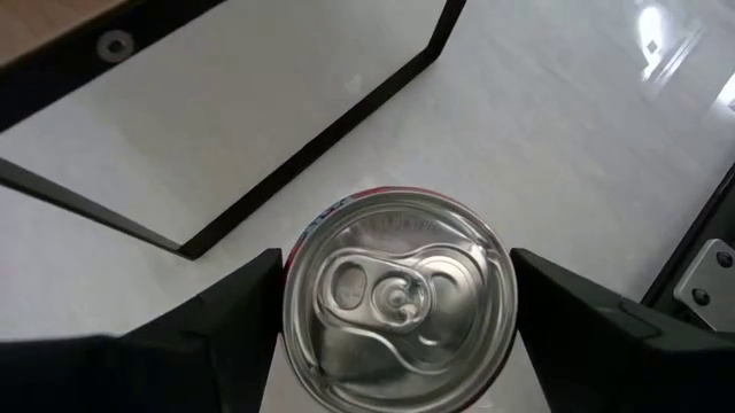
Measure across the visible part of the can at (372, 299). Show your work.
True size ≈ 5.2 cm
Edges: (284, 299), (516, 299)
Size in the image = 516 − 284 = 232 px
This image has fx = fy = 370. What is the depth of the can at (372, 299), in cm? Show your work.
Depth = focal length × true size / size in the image = 370 × 5.2 / 232 = 8.3 cm
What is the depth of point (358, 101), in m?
0.225
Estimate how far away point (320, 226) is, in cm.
8.9
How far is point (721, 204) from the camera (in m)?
0.227
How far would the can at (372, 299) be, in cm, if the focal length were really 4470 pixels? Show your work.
Depth = focal length × true size / size in the image = 4470 × 5.2 / 232 = 100.2 cm
